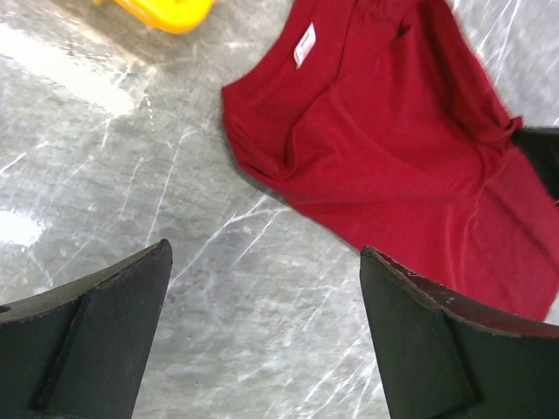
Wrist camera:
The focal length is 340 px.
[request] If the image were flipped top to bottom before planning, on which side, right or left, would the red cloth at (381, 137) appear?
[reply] Right.
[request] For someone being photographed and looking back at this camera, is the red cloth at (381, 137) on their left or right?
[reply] Left.
